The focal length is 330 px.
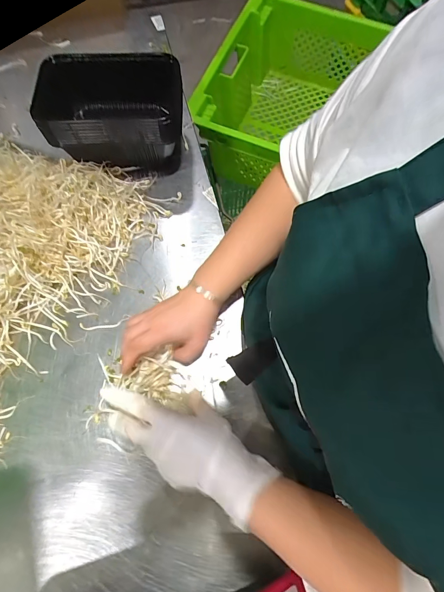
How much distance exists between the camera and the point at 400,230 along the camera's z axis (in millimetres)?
185

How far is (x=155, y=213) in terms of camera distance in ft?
1.575

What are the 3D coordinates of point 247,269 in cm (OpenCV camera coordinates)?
(2.9, -3.0, 37.7)

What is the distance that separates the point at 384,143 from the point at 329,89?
846 mm

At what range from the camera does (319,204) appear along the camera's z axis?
237mm

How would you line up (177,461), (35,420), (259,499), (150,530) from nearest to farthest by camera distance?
1. (259,499)
2. (177,461)
3. (150,530)
4. (35,420)

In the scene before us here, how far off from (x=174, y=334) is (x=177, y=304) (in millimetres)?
34

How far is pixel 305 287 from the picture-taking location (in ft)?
0.765

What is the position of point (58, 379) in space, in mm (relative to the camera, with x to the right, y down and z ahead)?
(-198, 101, 403)

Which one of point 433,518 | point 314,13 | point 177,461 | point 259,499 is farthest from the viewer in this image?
point 314,13

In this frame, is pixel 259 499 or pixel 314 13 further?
pixel 314 13

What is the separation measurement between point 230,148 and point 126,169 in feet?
0.857

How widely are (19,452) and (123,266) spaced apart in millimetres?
247

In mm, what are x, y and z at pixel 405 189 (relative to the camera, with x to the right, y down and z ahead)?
(102, -59, 186)

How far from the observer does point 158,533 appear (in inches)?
13.68

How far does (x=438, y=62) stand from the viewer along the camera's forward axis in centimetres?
17.6

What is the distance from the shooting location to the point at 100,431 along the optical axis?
0.380 m

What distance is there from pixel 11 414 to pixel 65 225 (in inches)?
9.29

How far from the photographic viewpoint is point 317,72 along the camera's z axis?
859mm

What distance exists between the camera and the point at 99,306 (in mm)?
434

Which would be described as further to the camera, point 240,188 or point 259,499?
point 240,188

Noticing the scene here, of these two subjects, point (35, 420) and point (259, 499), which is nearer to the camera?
point (259, 499)

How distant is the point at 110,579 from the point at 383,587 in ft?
0.844
